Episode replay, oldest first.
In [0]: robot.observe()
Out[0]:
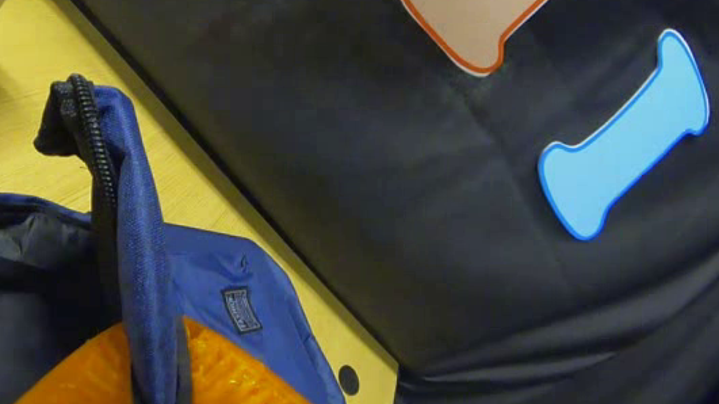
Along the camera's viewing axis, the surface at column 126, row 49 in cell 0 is 18 inches out.
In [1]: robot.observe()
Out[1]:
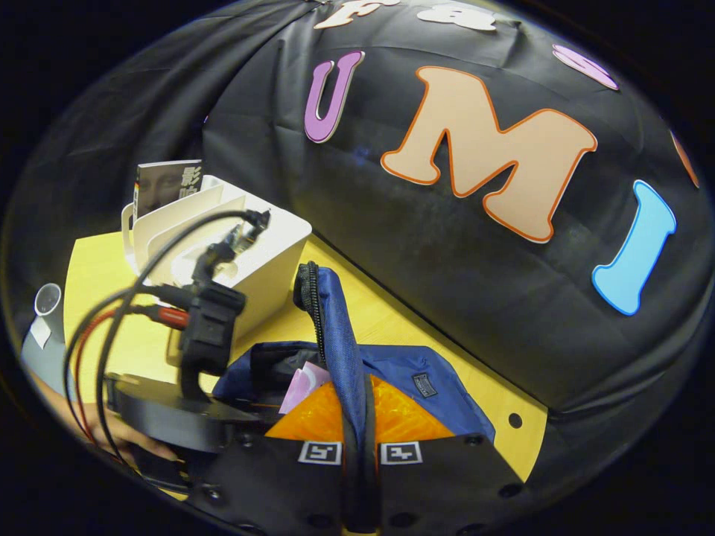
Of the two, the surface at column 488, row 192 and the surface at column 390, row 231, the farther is the surface at column 390, row 231.
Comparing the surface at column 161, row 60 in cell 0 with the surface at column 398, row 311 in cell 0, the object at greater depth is the surface at column 398, row 311 in cell 0.
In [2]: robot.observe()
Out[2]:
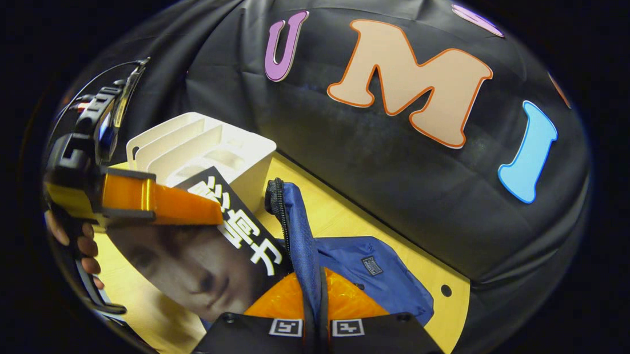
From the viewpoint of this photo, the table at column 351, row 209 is 23 inches away.
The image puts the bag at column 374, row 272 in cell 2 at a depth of 12 inches.
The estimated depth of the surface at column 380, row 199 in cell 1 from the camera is 20 inches.
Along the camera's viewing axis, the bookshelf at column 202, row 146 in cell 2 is 15 inches out.
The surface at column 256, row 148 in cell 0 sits 20 inches from the camera.
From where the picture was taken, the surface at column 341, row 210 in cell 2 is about 22 inches away.
